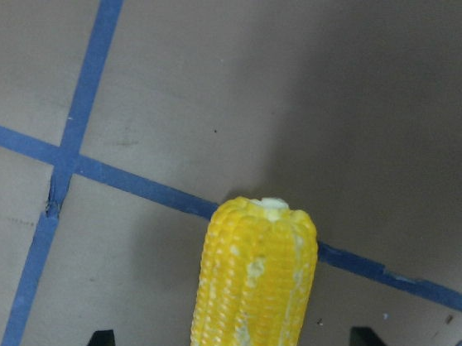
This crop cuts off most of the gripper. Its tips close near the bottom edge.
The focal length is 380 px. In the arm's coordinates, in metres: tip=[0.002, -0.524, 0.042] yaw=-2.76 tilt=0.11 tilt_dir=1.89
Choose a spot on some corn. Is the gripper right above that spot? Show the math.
Corn: pixel (255, 298)
Spot straight below the gripper: (228, 333)
Offset right in the image: about 0.010 m
Offset up in the image: about 0.017 m
Image right, in the arm's axes = (cos(yaw), sin(yaw)) = (cos(-2.76), sin(-2.76)) = (-0.928, -0.372)
Image up, in the arm's axes = (-sin(yaw), cos(yaw)) = (0.372, -0.928)
Move = offset right * image right + offset up * image up = 0.010 * (-0.928, -0.372) + 0.017 * (0.372, -0.928) = (-0.003, -0.019) m
New position = tip + move = (0.002, -0.524) + (-0.003, -0.019) = (-0.001, -0.543) m
Length of the move = sqrt((-0.003)^2 + (-0.019)^2) = 0.019 m
Lined up (within 0.02 m)? 0.019 < 0.02, so yes
